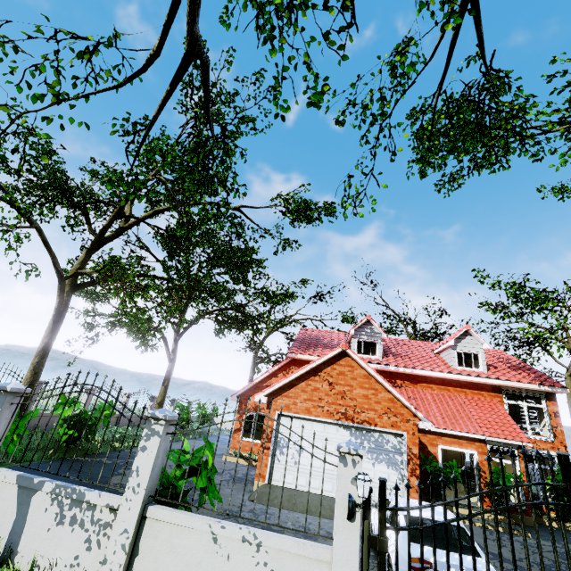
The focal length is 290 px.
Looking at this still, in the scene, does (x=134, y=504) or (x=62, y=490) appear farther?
(x=62, y=490)

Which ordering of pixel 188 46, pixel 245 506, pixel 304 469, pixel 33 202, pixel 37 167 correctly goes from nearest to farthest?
pixel 188 46 → pixel 245 506 → pixel 304 469 → pixel 37 167 → pixel 33 202

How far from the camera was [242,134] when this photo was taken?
12.0 meters

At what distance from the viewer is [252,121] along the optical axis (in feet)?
40.6

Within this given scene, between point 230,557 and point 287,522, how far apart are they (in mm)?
5230

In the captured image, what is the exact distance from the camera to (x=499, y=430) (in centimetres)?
1398

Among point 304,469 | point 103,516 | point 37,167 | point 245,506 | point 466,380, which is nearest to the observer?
point 103,516

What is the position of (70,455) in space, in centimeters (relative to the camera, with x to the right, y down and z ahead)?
(-873, 691, 1161)

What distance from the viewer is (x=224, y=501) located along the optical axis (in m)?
9.20

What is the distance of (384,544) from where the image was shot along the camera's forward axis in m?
3.99

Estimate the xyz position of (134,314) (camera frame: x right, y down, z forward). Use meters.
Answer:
(-6.47, 1.24, 12.21)

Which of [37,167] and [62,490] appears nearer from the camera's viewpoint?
[62,490]

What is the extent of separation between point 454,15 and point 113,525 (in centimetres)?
972

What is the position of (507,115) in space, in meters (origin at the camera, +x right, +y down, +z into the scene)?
(5.86, -4.49, 7.55)

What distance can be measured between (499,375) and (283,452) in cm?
1369

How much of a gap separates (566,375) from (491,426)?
13948mm

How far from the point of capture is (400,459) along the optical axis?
10.8m

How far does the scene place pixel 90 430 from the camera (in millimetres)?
12062

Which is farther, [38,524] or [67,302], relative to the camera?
[67,302]

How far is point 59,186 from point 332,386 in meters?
15.4

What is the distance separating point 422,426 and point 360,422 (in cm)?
225

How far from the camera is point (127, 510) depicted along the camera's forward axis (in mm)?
4434

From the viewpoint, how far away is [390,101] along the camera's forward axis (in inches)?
252
